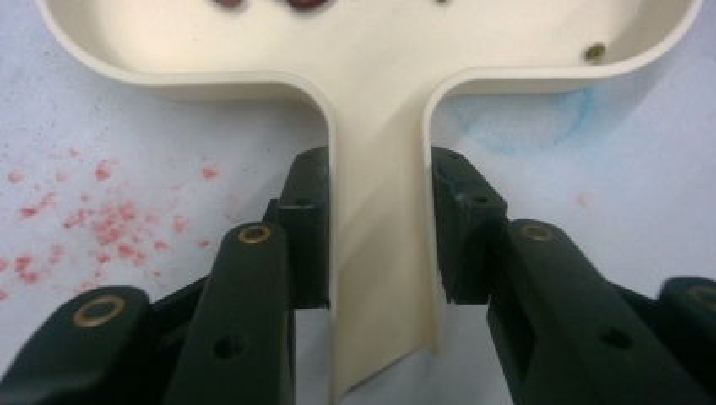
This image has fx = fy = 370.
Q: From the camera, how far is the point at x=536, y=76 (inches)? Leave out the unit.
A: 3.4
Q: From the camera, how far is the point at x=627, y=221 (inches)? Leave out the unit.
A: 4.3
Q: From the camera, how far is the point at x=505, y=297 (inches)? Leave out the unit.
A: 2.6
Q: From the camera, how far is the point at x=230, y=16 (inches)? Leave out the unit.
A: 4.1
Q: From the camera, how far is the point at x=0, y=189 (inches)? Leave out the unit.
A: 4.3
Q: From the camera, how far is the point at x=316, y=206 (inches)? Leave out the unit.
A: 2.6
